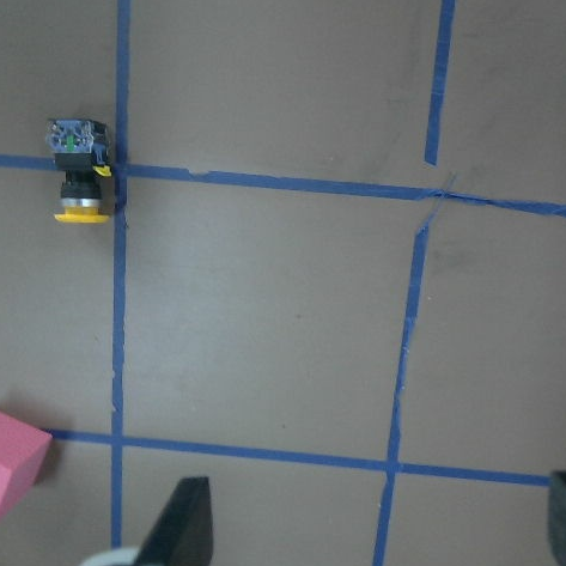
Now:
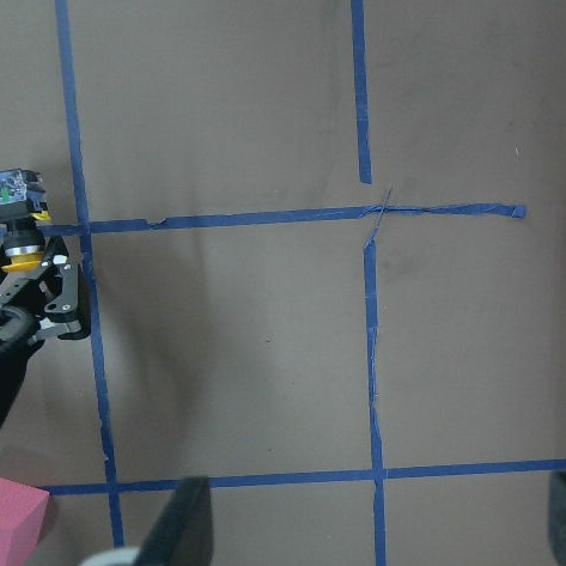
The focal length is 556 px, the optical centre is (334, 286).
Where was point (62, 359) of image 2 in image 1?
[82, 302]
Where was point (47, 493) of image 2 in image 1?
[49, 436]
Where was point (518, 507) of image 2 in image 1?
[530, 521]
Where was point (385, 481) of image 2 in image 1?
[398, 475]
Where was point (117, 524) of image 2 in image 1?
[117, 478]
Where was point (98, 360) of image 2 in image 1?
[119, 310]
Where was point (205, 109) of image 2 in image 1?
[267, 57]
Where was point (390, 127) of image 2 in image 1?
[466, 105]
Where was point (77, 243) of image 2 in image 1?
[111, 185]
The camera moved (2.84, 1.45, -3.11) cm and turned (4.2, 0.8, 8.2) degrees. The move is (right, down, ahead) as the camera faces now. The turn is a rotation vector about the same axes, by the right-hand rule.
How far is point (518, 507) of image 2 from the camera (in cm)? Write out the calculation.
In image 1: (530, 521)
Lens distortion: small
Without the rotation = (530, 521) rotated by (-4.2, -0.8, -8.2) degrees = (563, 538)
Disparity in x = 563 − 518 = 45 px
Pixels from centre = 563 − 334 = 229 px
Depth = (focal length × move right − pixels from centre × move ahead) / disparity = (556 × 2.84 − 229 × (-3.11)) / 45 = (1579.04 − (-712.19)) / 45 = 2291.23 / 45 = 50.9 cm
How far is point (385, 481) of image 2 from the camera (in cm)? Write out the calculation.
In image 1: (398, 475)
Lens distortion: small
Without the rotation = (398, 475) rotated by (-4.2, -0.8, -8.2) degrees = (422, 510)
Disparity in x = 422 − 385 = 37 px
Pixels from centre = 422 − 334 = 88 px
Depth = (focal length × move right − pixels from centre × move ahead) / disparity = (556 × 2.84 − 88 × (-3.11)) / 37 = (1579.04 − (-273.68)) / 37 = 1852.72 / 37 = 50.1 cm
